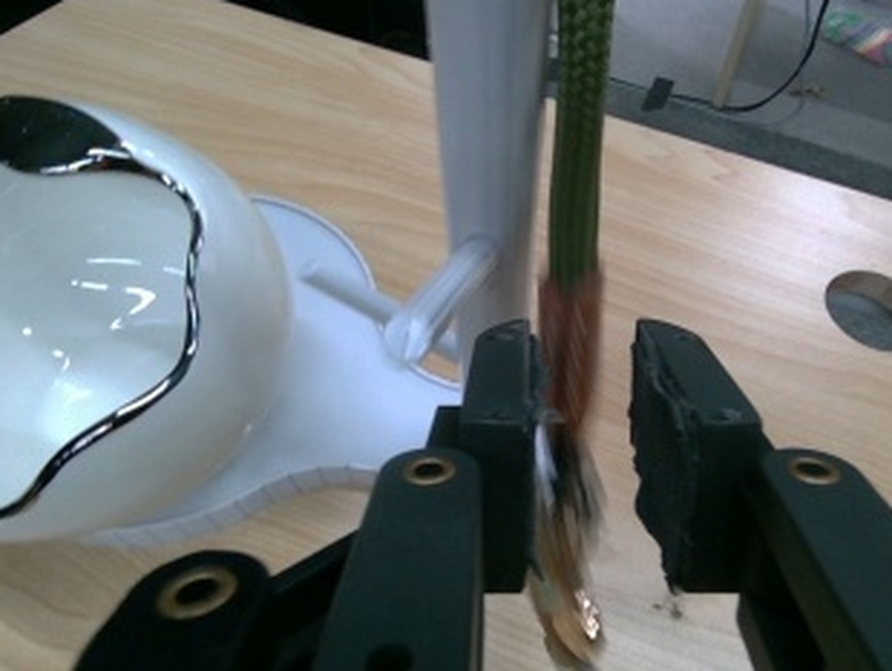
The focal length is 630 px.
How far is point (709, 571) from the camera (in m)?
0.08
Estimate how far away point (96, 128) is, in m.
0.17
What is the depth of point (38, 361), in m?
0.24
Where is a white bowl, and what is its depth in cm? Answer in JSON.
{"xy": [110, 289], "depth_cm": 23.5}
